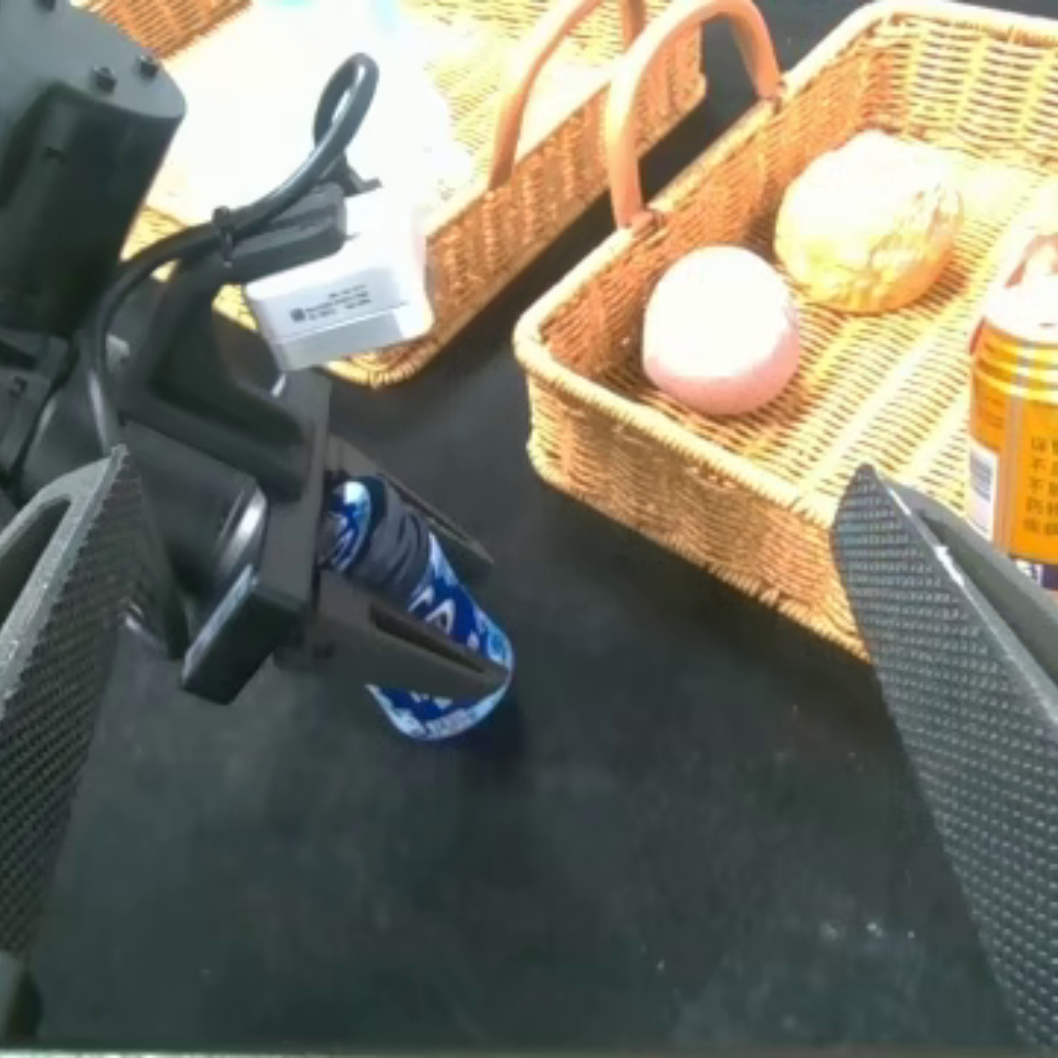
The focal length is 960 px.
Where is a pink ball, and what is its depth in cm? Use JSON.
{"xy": [721, 310], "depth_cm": 38.5}
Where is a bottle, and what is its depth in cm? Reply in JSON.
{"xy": [380, 548], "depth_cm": 28.6}
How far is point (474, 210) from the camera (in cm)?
45.4
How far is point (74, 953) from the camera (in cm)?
33.3
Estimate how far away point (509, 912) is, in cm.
31.4
